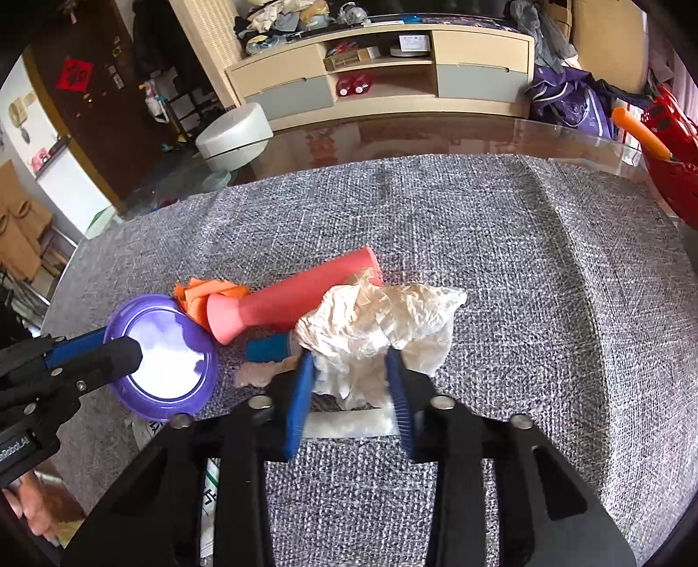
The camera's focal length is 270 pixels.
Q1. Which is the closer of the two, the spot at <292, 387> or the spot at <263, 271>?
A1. The spot at <292, 387>

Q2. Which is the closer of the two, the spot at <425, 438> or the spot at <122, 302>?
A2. The spot at <425, 438>

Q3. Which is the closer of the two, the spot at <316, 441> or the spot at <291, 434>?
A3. The spot at <291, 434>

